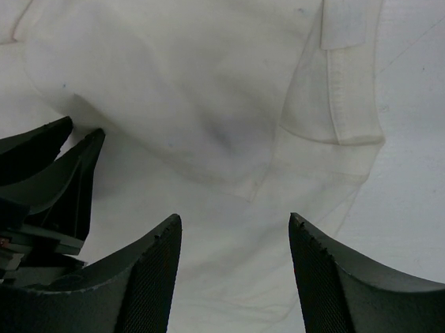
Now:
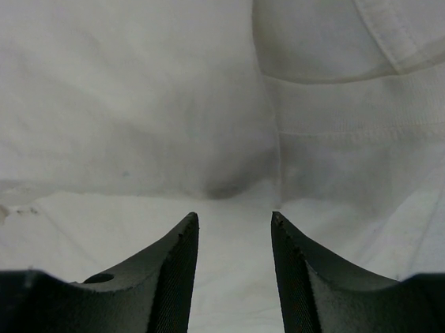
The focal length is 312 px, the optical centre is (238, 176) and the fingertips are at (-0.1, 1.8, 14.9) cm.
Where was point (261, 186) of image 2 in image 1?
[246, 185]
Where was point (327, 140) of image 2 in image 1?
[295, 168]
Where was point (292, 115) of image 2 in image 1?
[282, 148]
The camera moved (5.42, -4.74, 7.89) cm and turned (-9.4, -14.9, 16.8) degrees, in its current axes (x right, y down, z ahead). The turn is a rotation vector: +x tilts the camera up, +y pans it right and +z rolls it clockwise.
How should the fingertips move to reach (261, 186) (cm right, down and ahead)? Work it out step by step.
Match in image 1: (246, 185)
Lens distortion: small
Without the rotation = (246, 185) rotated by (9.4, 14.9, -16.8) degrees = (324, 118)
Disparity in y = 118 - 186 = -68 px
Pixels from centre = 118 - 176 = -58 px
Depth = (focal length * move down - pixels from centre * move ahead) / disparity = (312 * (-4.74) - (-58) * 7.89) / (-68) = (-1478.88 - (-457.62)) / (-68) = -1021.26 / (-68) = 15.0 cm
Right of the camera = (x - centre x) * depth / focal length = (261 - 238) * 15.0 / 312 = 1.1 cm
Down from the camera = (y - centre y) * depth / focal length = (186 - 176) * 15.0 / 312 = 0.5 cm
Offset = (right, down, depth) - fingertips = (1.1, 0.5, 15.0) - (-0.1, 1.8, 14.9) = (1.2, -1.3, 0.1) cm
Would closing now pinch that exact spot? maybe
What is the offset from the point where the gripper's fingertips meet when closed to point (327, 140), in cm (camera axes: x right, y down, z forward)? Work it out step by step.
Match in image 1: (295, 168)
Lens distortion: small
Without the rotation = (295, 168) rotated by (9.4, 14.9, -16.8) degrees = (373, 83)
Disparity in y = 83 - 140 = -57 px
Pixels from centre = 83 - 176 = -93 px
Depth = (focal length * move down - pixels from centre * move ahead) / disparity = (312 * (-4.74) - (-93) * 7.89) / (-57) = (-1478.88 - (-733.77)) / (-57) = -745.11 / (-57) = 13.1 cm
Right of the camera = (x - centre x) * depth / focal length = (327 - 238) * 13.1 / 312 = 3.7 cm
Down from the camera = (y - centre y) * depth / focal length = (140 - 176) * 13.1 / 312 = -1.5 cm
Offset = (right, down, depth) - fingertips = (3.7, -1.5, 13.1) - (-0.1, 1.8, 14.9) = (3.8, -3.3, -1.8) cm
Would closing now pinch that exact spot? no
